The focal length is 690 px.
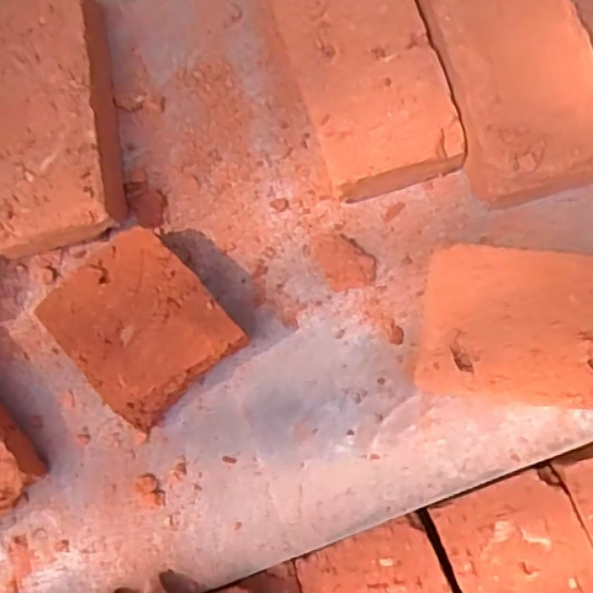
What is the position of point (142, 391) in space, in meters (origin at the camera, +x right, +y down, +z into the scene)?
(-0.105, 0.065, 0.470)

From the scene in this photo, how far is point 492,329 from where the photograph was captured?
0.464m

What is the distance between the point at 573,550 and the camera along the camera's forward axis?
0.506 meters

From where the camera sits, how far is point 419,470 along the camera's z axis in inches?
19.68

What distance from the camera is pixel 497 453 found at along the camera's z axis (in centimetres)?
50.0

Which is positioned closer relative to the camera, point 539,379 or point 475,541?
point 539,379

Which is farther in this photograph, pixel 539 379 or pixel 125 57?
pixel 125 57

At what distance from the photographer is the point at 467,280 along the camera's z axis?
472mm

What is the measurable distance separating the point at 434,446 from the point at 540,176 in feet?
0.670

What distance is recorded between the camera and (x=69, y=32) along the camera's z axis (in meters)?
0.525

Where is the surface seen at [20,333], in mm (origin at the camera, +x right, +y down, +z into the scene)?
(-215, 29, 544)

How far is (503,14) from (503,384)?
0.256 m

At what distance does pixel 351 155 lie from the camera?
49.7cm

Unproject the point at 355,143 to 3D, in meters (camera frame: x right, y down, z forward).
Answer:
(0.042, -0.107, 0.498)

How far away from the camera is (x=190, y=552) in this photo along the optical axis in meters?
0.500

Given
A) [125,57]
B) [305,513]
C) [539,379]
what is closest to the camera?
[539,379]

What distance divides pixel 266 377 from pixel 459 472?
0.159 meters

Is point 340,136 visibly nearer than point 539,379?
No

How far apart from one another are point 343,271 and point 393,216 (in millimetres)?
63

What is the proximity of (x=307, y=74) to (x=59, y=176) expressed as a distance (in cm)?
19.1

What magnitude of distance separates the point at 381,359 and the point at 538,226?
15.8 cm

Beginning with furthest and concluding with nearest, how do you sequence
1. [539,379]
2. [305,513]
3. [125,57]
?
[125,57] > [305,513] > [539,379]

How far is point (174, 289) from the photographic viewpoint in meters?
0.486
